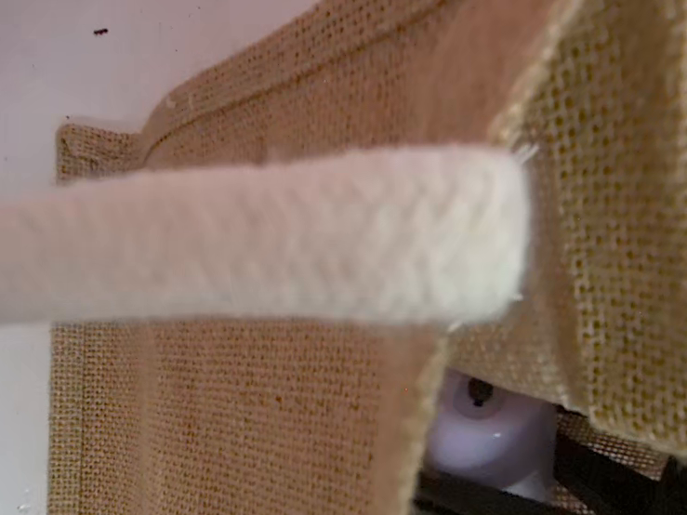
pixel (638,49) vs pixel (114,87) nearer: Pixel (638,49).
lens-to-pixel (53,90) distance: 24.8 centimeters.
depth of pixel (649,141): 8.3 centimeters.
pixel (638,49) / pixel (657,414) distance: 4.9 centimeters.
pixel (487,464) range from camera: 16.5 centimeters.
